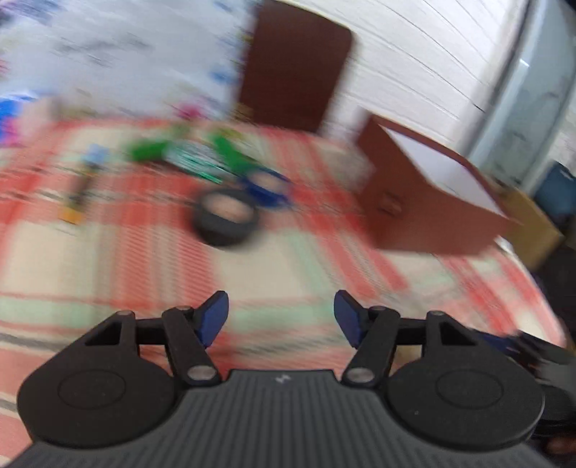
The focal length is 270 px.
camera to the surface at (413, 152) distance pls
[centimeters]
That's 42.2 cm.
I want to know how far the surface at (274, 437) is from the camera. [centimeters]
About 4.2 cm.
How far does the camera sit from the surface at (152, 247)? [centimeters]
Roughly 21.2 cm.
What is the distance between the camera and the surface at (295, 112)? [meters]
It's roughly 0.481 m from the lens.
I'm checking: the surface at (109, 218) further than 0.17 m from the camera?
yes
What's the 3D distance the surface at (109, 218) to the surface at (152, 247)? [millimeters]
About 56 mm apart.
